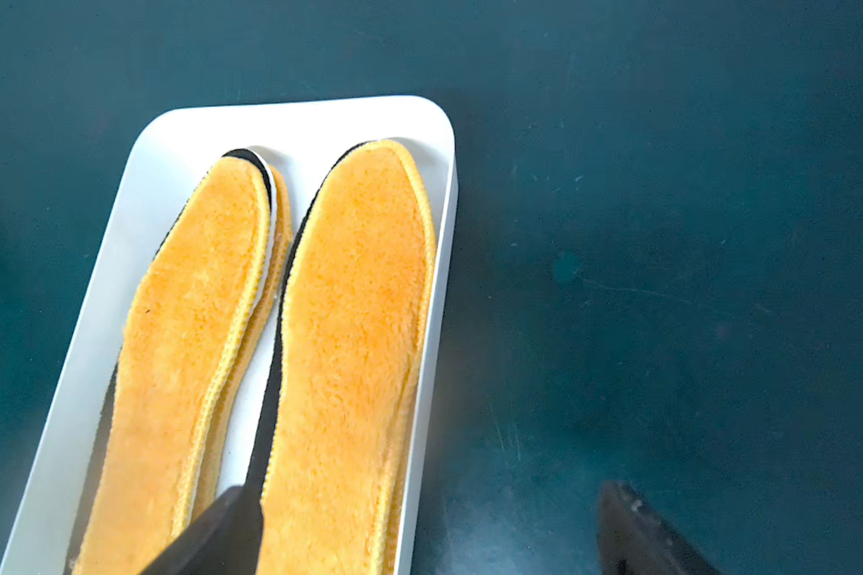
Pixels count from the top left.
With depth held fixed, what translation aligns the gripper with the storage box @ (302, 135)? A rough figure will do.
7 centimeters to the left, 5 centimeters up.
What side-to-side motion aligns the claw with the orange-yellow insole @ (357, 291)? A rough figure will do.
3 centimeters to the left.
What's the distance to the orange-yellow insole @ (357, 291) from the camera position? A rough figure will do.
Approx. 19 centimeters.
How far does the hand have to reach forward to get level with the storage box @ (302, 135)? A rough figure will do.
Approx. 19 centimeters.
